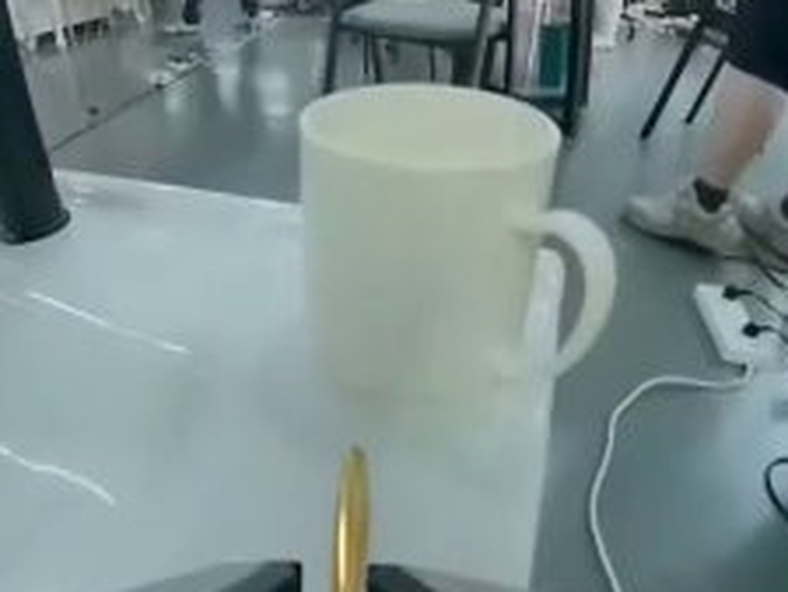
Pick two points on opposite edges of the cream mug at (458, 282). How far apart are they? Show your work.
Real size ~ 11.0 cm
Edge pixels: (458, 89), (458, 401)
Size in the image = 401 - 89 = 312 px
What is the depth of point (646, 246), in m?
1.224
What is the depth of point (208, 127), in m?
1.915
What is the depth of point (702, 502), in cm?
65.6
